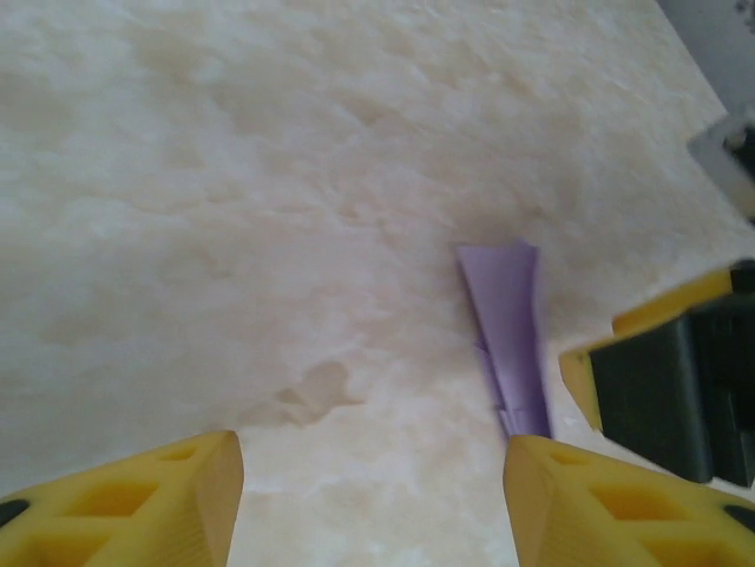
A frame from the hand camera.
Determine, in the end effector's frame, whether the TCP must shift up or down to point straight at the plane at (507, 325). down
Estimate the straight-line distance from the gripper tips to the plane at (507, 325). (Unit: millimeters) 221 mm
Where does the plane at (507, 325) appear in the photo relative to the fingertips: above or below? above
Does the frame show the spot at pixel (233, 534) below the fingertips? yes
